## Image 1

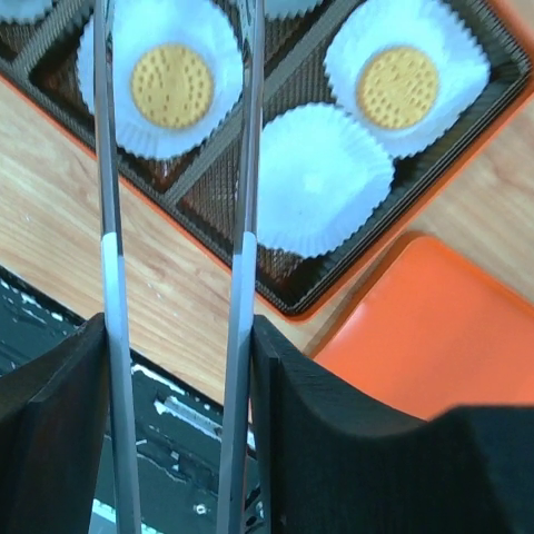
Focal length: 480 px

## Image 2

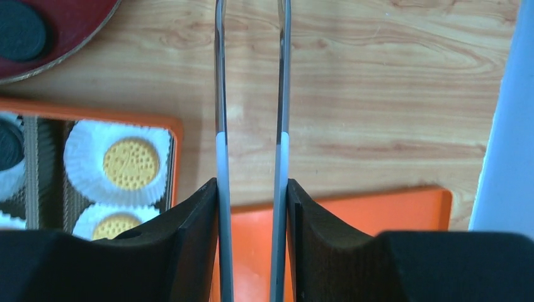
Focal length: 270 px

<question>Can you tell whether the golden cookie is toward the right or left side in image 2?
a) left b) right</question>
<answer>a)</answer>
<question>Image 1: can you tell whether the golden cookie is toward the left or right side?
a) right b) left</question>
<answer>b)</answer>
